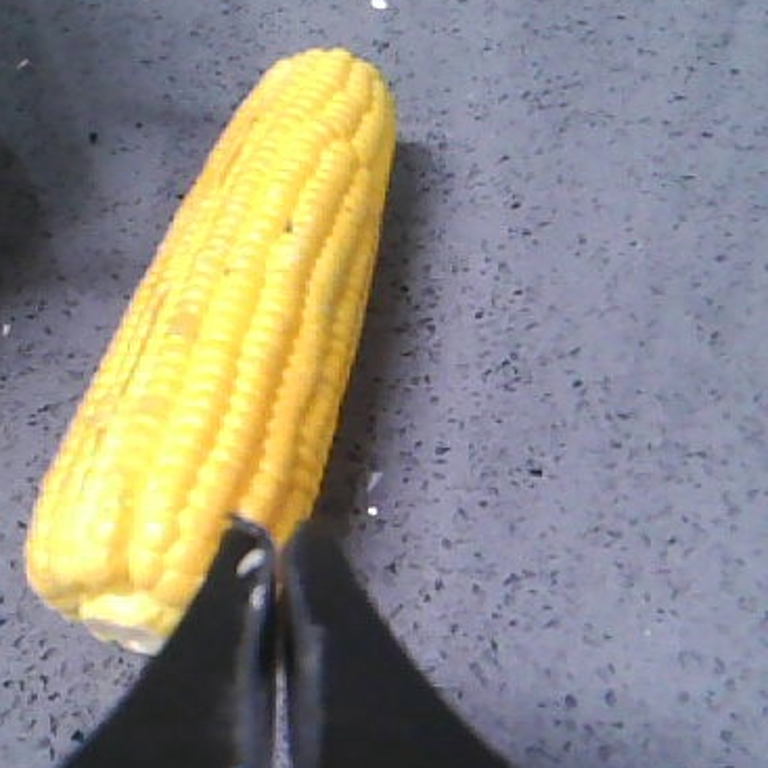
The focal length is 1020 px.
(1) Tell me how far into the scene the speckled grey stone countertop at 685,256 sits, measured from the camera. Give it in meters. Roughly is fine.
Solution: Looks like 0.26 meters.
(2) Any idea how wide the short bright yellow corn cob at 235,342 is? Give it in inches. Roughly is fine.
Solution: Probably around 2 inches.
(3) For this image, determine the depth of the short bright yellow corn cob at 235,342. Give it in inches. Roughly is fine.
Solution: Around 8 inches.
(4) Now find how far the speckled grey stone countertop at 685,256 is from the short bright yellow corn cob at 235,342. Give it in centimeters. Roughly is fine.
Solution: It comes to 13 centimeters.
